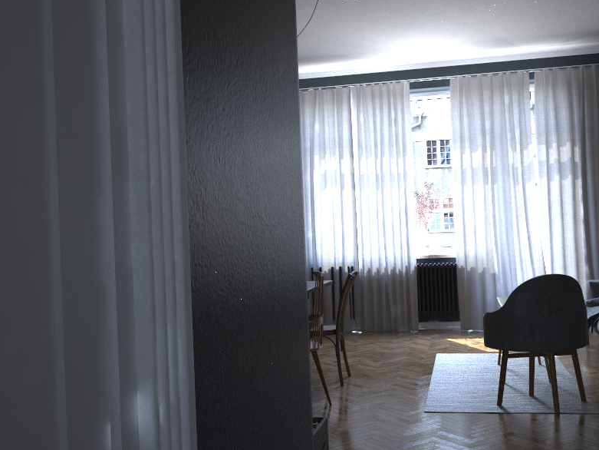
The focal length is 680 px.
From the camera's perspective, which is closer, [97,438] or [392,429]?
[97,438]

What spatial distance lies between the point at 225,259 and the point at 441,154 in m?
6.63

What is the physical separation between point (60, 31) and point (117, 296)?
15.3 inches

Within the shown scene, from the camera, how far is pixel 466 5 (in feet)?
18.9

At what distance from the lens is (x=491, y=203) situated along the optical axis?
7.30 m

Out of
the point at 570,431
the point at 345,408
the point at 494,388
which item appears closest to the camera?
the point at 570,431

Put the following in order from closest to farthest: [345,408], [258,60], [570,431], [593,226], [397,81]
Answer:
1. [258,60]
2. [570,431]
3. [345,408]
4. [593,226]
5. [397,81]

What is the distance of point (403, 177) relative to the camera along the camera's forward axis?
24.8ft

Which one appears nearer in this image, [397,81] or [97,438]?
[97,438]

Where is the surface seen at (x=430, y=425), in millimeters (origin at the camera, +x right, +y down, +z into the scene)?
(734, 1122, 3767)

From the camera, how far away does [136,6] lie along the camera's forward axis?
1093mm

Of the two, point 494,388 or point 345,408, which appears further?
point 494,388

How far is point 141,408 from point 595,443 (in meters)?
2.92

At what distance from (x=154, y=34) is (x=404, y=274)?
6567mm

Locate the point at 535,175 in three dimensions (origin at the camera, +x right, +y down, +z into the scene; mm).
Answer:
(2664, -558, 7564)

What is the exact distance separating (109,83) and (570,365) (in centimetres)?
500

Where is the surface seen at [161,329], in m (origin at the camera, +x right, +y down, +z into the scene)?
(-0.22, 0.17, 1.09)

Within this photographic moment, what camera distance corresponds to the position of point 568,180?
7111 mm

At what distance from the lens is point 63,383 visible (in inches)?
36.5

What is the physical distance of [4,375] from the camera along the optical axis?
825mm

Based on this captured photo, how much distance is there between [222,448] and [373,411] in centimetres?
286

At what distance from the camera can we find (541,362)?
539 centimetres

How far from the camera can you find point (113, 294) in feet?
3.40
